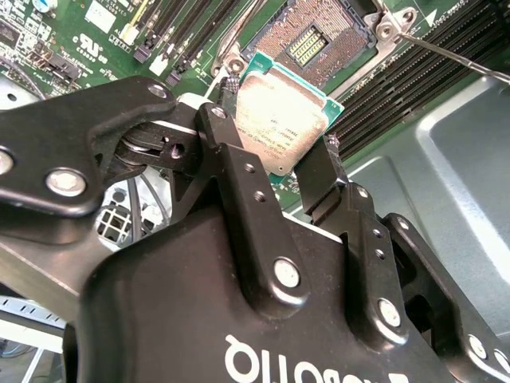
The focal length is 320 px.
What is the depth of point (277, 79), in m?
0.14
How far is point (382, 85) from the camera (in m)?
0.20
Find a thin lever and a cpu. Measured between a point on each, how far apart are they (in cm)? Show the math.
Thin lever: at (456, 57), depth ≈ 13.6 cm
Cpu: at (283, 111), depth ≈ 13.9 cm
Offset across the image ≈ 7.9 cm
Depth offset = 13.9 - 13.6 = 0.3 cm
Total distance = √(offset across the image² + depth offset²) = √(7.9² + 0.3²) = 7.9 cm
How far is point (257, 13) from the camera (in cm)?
16.7
